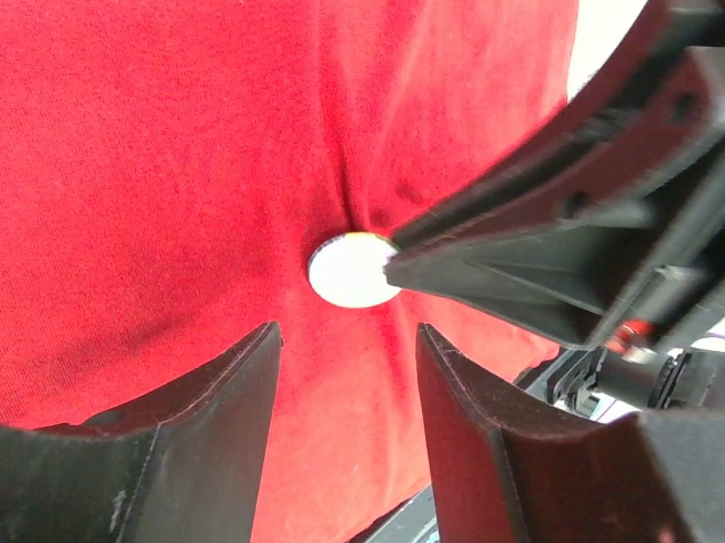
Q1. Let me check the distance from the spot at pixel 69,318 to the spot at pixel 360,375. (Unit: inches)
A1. The real-world distance between the spot at pixel 69,318 and the spot at pixel 360,375 is approximately 5.4 in.

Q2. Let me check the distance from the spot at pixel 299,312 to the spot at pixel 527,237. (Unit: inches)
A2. The real-world distance between the spot at pixel 299,312 and the spot at pixel 527,237 is approximately 4.0 in.

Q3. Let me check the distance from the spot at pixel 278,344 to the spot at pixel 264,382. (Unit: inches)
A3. The real-world distance between the spot at pixel 278,344 and the spot at pixel 264,382 is approximately 0.8 in.

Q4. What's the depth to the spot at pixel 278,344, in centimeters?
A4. Looking through the camera, the spot at pixel 278,344 is about 14.1 cm away.

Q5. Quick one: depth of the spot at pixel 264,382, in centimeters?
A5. The spot at pixel 264,382 has a depth from the camera of 12.2 cm.

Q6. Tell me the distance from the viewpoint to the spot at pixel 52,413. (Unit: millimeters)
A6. The distance from the camera to the spot at pixel 52,413 is 141 mm.

